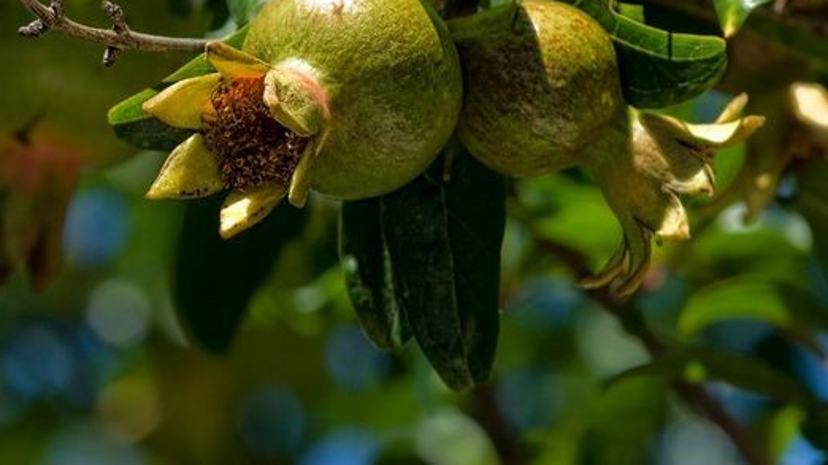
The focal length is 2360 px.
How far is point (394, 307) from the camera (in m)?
0.583
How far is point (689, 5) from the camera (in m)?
0.660
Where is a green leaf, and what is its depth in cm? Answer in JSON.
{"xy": [449, 265], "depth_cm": 57.6}
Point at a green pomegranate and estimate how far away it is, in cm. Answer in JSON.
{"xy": [316, 100], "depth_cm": 50.8}
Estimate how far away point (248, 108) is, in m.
0.527
